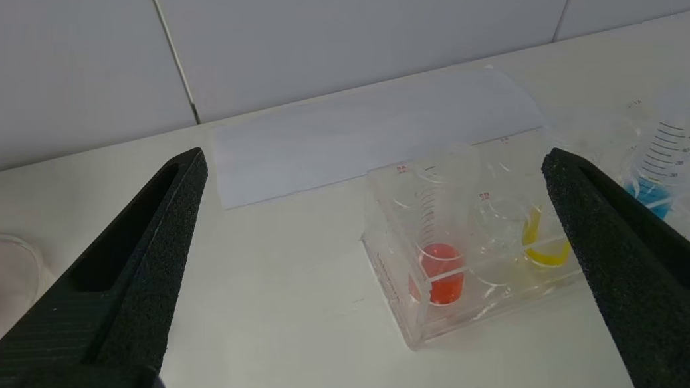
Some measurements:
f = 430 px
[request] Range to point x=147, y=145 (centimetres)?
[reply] I'd say 39.5 centimetres.
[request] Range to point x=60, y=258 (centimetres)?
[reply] I'd say 31.9 centimetres.
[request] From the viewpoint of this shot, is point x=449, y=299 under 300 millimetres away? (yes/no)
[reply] Yes
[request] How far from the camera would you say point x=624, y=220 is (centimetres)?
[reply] 9.2 centimetres, roughly.
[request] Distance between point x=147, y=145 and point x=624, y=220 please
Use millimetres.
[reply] Looks like 392 millimetres.
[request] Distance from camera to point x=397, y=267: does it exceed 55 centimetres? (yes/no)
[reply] No
